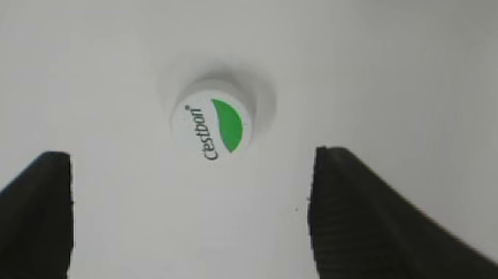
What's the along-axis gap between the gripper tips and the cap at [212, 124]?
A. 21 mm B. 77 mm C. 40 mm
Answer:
B. 77 mm
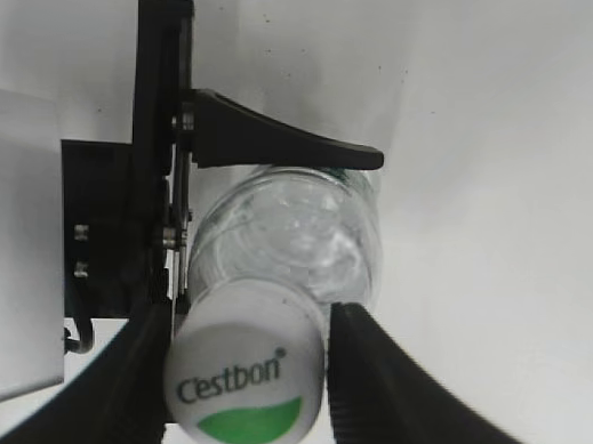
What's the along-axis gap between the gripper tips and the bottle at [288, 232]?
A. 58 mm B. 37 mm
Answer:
B. 37 mm
